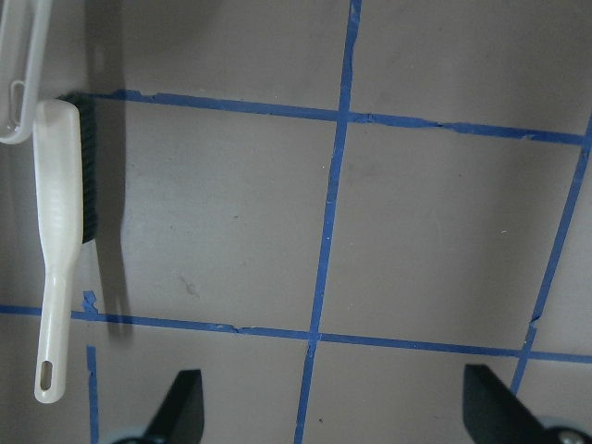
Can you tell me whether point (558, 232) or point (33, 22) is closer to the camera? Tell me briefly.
That would be point (33, 22).
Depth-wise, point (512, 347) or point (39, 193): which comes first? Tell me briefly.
Point (39, 193) sits closer.
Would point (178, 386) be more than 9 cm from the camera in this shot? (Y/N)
Y.
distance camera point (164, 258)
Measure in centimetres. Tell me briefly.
It's about 44.6 cm away.
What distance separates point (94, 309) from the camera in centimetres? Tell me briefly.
I'd say 46.4 cm.
